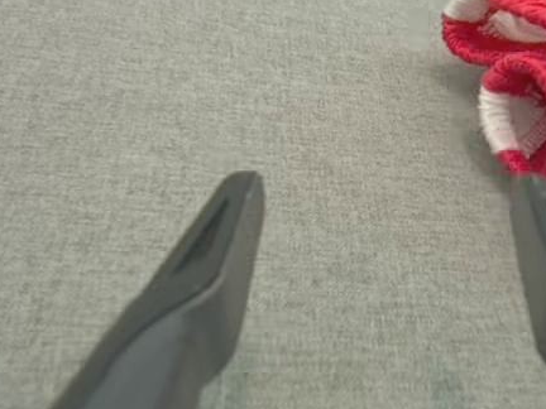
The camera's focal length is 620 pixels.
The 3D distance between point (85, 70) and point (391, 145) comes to 9.5 centimetres.
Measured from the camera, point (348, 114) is 19.4 centimetres away.
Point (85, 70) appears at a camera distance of 19.2 centimetres.
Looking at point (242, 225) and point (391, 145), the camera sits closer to point (242, 225).
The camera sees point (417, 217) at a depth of 16.9 centimetres.
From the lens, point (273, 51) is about 21.2 centimetres away.
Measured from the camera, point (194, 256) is 9.0 centimetres away.
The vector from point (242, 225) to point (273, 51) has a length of 13.1 centimetres.
